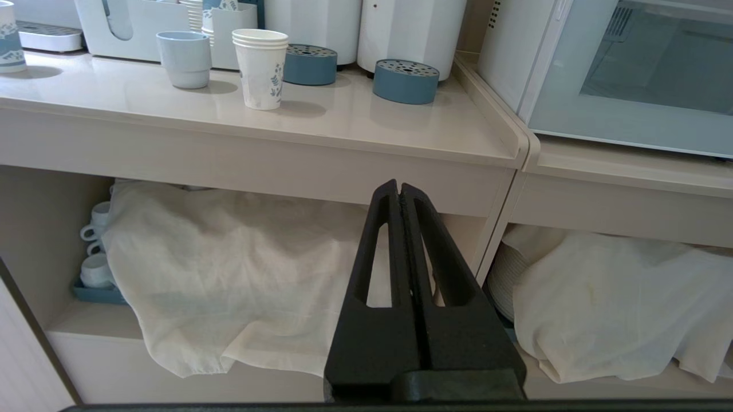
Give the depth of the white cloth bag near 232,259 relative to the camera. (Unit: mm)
760 mm
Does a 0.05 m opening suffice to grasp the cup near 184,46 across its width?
no
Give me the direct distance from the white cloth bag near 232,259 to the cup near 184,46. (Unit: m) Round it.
0.40 m
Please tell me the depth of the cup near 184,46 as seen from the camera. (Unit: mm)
553 mm
